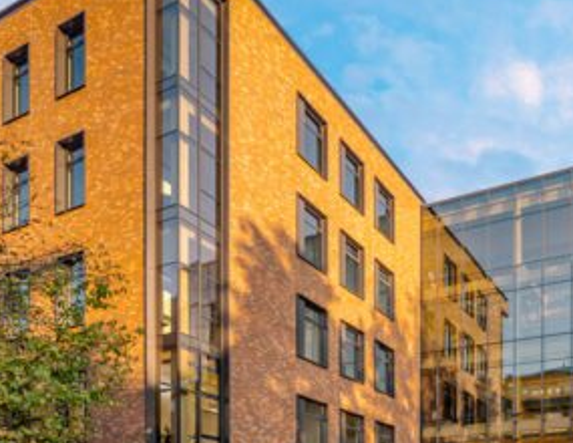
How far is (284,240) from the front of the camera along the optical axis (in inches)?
1027

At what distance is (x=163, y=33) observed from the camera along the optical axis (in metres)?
23.6

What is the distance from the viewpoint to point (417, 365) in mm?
37135

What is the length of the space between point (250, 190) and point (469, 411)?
19585mm

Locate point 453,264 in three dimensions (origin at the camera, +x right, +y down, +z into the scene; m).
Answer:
(9.24, 2.38, 38.99)

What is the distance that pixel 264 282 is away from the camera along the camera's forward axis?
80.6 feet

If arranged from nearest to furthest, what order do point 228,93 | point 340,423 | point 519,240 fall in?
1. point 228,93
2. point 340,423
3. point 519,240

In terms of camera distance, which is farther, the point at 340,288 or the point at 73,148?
the point at 340,288

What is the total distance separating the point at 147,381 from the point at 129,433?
150 cm

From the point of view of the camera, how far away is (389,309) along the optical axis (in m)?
34.7

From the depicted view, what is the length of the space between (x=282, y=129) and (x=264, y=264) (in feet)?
17.4

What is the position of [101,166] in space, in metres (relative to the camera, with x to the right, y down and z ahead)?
(-5.29, -1.53, 23.31)

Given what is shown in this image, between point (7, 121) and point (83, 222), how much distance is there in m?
5.79

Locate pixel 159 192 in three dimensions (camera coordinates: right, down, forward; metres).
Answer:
(-3.51, -0.76, 22.30)

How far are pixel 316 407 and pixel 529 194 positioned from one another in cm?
1748

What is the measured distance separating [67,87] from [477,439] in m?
25.0

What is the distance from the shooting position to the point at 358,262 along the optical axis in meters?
32.0

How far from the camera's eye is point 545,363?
33331mm

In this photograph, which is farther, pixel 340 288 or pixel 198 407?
pixel 340 288

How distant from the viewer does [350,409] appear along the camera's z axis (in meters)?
29.6

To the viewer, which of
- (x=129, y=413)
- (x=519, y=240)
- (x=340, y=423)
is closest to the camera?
(x=129, y=413)

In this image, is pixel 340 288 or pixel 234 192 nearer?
pixel 234 192

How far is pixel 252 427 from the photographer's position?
2287 cm
